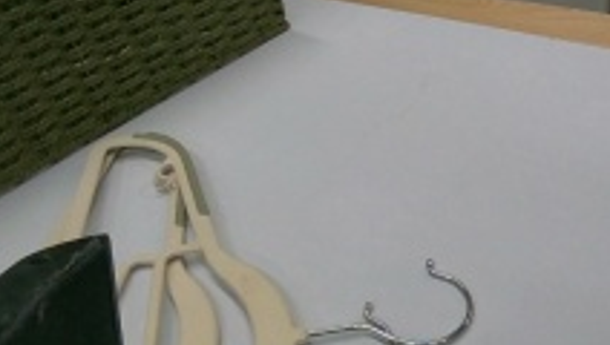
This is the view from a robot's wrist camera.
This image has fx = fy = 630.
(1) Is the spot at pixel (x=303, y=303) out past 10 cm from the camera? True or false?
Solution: True
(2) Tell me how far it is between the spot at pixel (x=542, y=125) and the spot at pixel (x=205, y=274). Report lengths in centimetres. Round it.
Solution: Around 22 cm, point to point.
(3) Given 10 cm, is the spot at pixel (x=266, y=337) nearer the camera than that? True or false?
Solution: False
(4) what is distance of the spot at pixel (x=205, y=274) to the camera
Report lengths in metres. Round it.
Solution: Around 0.34 m.
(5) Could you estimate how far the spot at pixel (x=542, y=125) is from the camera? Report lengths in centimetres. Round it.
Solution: The camera is 38 cm from the spot at pixel (x=542, y=125).
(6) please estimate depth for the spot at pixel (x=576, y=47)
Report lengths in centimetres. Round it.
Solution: The camera is 44 cm from the spot at pixel (x=576, y=47).
